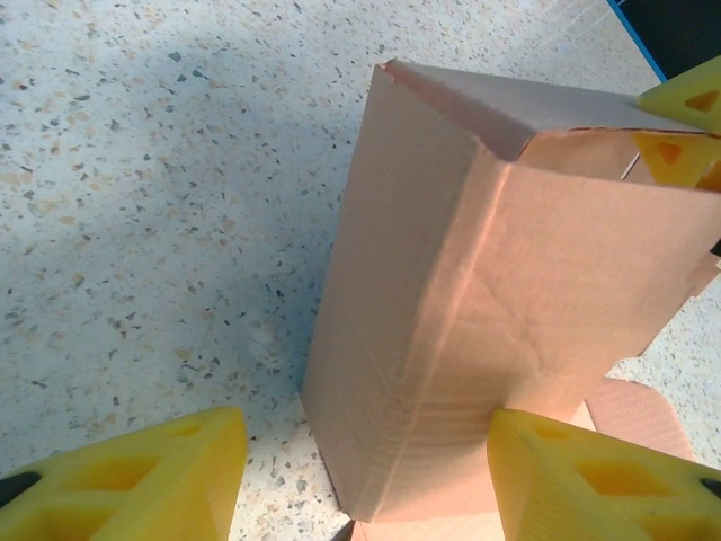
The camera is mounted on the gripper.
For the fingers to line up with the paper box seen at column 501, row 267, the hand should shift 2.2 cm to the right.
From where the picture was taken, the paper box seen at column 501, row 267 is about 7.3 cm away.
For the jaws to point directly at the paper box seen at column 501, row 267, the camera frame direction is up.
